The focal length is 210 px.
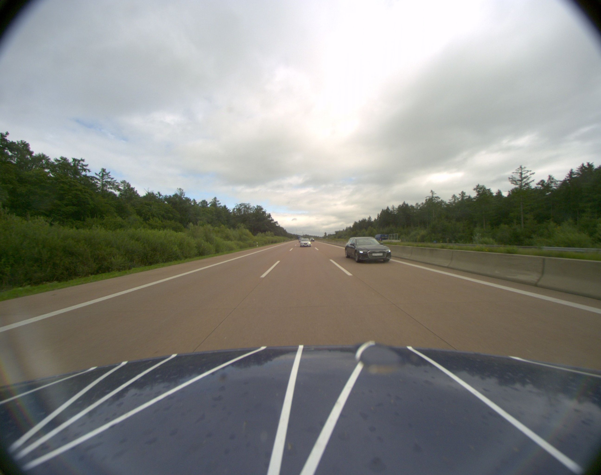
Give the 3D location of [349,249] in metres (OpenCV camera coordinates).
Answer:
(3.59, 0.71, 15.78)

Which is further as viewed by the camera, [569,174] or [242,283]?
[569,174]

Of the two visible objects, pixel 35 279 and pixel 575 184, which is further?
pixel 575 184

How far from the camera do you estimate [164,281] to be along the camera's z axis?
891 cm

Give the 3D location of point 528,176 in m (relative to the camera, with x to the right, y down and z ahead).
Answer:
(77.18, -21.68, 71.83)

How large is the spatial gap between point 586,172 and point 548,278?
118 meters

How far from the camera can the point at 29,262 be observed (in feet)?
32.0

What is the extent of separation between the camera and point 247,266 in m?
13.0

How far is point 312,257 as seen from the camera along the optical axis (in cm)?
1731

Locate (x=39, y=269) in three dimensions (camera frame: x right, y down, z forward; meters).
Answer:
(-12.77, 1.45, 10.29)

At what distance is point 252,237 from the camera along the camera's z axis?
62717 mm

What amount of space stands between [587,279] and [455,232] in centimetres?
6965

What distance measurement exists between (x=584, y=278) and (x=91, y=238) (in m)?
21.1

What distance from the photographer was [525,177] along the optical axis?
2828 inches

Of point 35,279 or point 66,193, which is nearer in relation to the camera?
point 35,279

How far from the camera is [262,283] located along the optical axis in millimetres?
7910

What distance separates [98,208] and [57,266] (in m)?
72.9

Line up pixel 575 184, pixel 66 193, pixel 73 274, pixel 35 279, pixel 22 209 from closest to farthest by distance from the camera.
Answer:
pixel 35 279, pixel 73 274, pixel 22 209, pixel 66 193, pixel 575 184

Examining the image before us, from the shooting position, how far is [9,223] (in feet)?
36.7

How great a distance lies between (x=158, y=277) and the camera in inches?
395

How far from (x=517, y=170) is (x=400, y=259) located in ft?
311

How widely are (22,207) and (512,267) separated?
85920 mm

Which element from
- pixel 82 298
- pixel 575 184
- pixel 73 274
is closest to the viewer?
pixel 82 298
